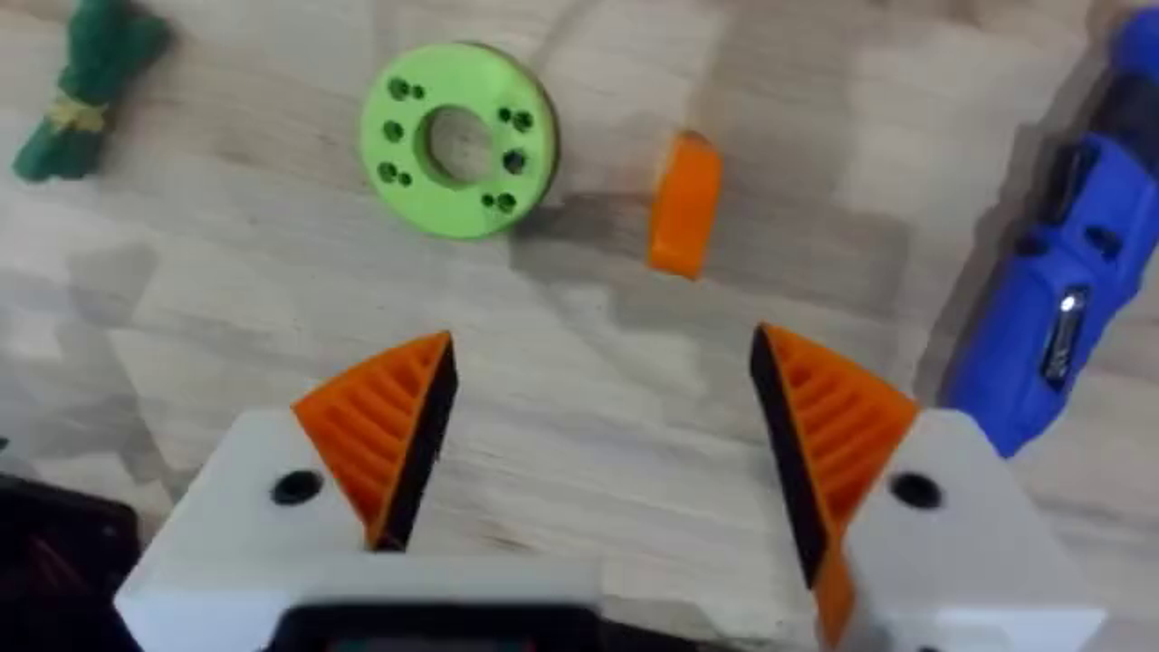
Q: Teleop here, how wide is the lime-green disc so I can set the jaws? Use mm. A rough figure will do. Don't use digits.
A: Ninety millimetres
Q: Please report the distance between the lens and the lime-green disc. Use mm. A rough figure will do. Don't use digits.
A: Two hundred ninety-one millimetres
